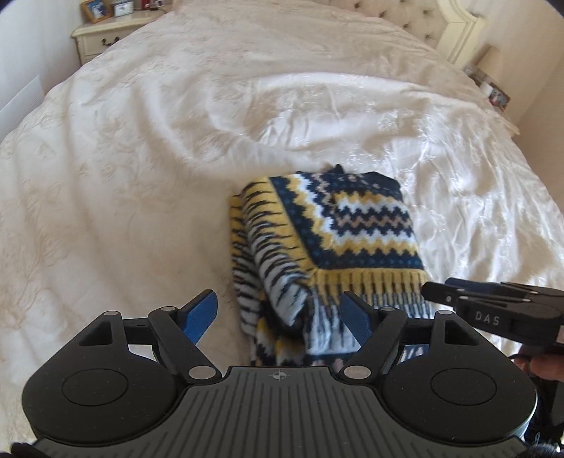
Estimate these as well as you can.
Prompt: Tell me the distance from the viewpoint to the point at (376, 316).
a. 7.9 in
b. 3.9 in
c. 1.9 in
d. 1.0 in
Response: b. 3.9 in

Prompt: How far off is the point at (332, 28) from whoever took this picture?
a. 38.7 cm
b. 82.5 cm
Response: b. 82.5 cm

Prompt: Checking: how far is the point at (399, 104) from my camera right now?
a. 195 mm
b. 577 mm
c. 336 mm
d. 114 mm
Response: b. 577 mm

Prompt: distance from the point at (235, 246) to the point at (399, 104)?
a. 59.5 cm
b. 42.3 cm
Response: a. 59.5 cm

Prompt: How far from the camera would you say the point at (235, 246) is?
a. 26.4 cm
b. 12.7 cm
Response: a. 26.4 cm

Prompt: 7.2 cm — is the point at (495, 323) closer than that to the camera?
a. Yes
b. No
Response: b. No

